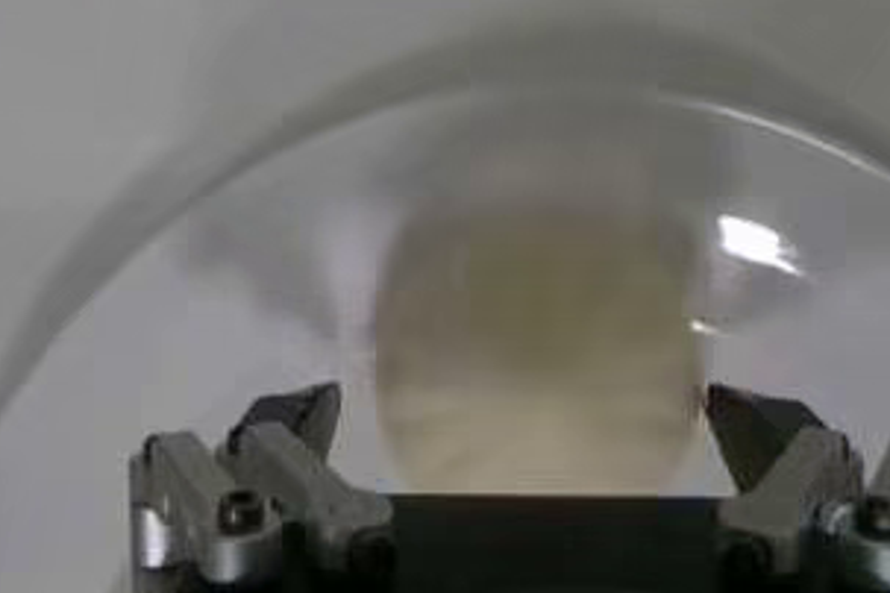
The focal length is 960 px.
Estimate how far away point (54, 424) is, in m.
0.23
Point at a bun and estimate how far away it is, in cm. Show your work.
Location: (530, 344)
Opposite edges: (374, 347), (700, 347)
Span in pixels = 700 - 374 = 326 px
True span ~ 8.5 cm
Distance = focal length * true span / span in pixels = 960 * 8.5 / 326 = 25.0 cm
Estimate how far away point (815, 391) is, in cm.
25.3
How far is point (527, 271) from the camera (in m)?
0.25
